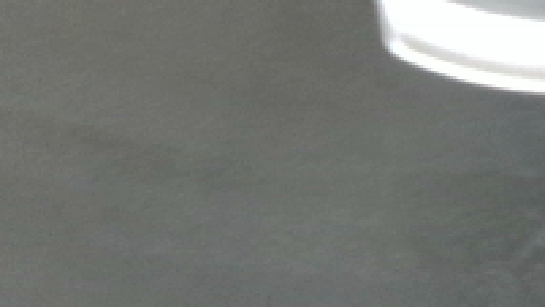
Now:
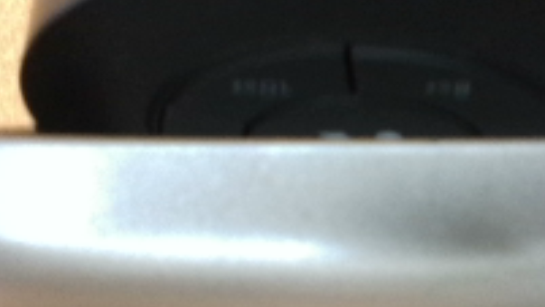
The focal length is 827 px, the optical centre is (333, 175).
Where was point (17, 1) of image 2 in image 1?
out of view
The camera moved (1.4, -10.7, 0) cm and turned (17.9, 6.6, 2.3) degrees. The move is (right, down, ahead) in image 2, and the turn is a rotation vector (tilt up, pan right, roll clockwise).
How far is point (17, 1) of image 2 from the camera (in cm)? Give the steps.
Same point in image 1: out of view, so can't triangulate
Estimated depth ≈ 51.8 cm
